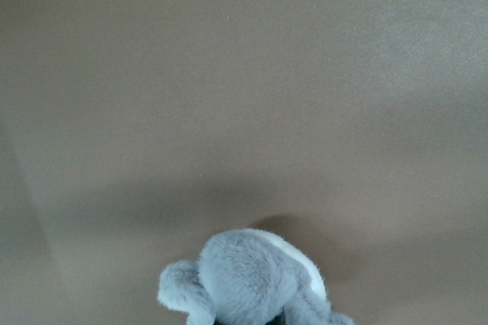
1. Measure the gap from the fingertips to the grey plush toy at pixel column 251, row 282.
4.5cm.
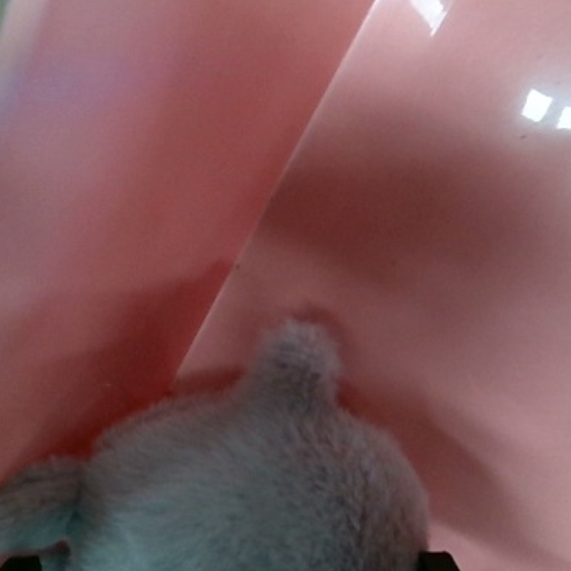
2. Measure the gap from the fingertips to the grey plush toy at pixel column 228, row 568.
3.7cm.
